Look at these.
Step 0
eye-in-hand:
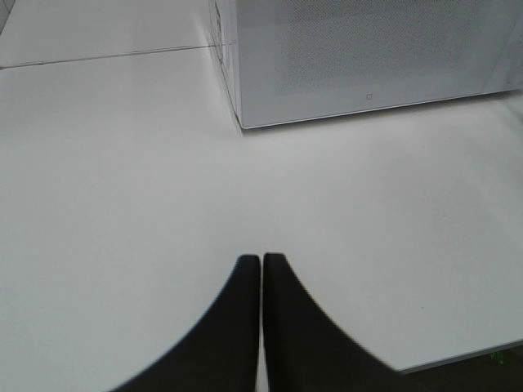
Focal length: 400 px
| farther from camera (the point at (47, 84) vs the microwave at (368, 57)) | The point at (47, 84). |
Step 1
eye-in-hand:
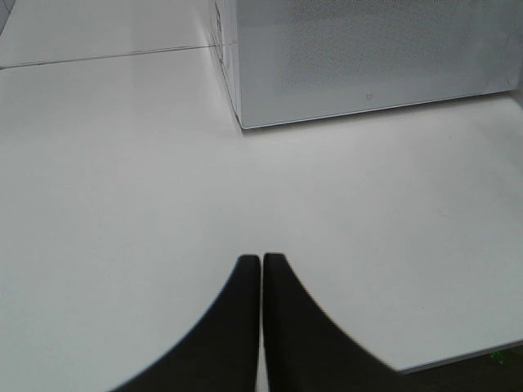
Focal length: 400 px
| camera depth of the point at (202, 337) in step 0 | 0.075 meters. |
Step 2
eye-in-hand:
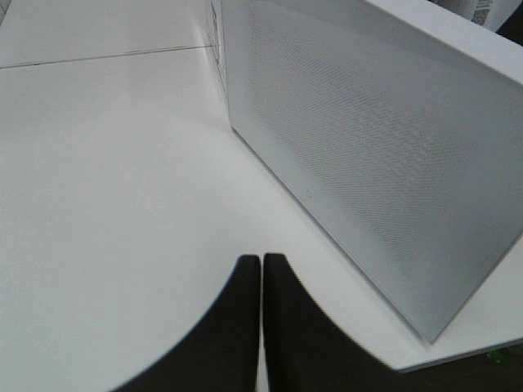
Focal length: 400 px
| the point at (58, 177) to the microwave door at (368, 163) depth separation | 0.155 meters. |
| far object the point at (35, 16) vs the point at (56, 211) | The point at (35, 16). |
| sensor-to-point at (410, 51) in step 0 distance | 0.475 meters. |
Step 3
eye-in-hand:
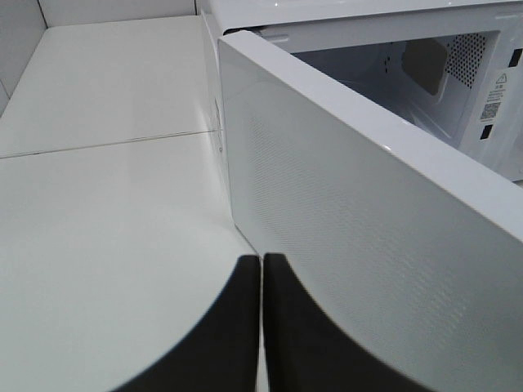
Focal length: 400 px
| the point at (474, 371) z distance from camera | 0.210 meters. |
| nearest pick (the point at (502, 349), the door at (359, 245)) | The point at (502, 349). |
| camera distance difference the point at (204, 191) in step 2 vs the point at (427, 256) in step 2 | 0.156 meters. |
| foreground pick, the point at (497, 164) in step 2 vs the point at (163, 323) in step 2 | The point at (497, 164) in step 2. |
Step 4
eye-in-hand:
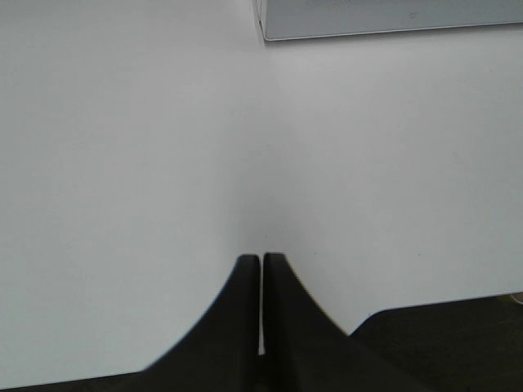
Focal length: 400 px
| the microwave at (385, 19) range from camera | 0.418 meters. |
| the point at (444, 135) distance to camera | 0.406 meters. |
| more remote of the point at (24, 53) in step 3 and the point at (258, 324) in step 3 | The point at (24, 53) in step 3. |
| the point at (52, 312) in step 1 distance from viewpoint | 0.365 meters. |
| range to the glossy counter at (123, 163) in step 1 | 0.491 meters. |
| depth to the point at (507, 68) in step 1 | 0.527 meters. |
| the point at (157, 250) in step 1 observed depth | 0.407 meters. |
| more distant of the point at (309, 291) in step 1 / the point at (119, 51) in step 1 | The point at (119, 51) in step 1. |
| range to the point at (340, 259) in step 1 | 0.397 meters. |
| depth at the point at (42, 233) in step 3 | 0.468 meters. |
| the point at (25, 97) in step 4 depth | 0.418 meters. |
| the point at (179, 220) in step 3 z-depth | 0.478 meters. |
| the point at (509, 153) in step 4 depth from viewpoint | 0.400 meters. |
